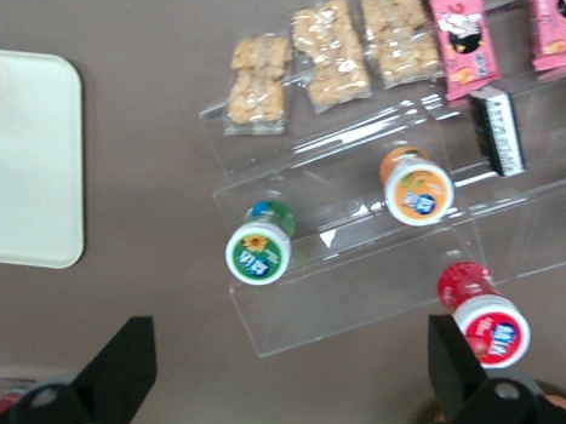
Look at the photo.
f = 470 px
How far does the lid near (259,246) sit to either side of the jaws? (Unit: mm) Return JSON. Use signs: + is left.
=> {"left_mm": 48}
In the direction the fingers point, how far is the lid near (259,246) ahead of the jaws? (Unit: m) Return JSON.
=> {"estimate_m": 0.246}
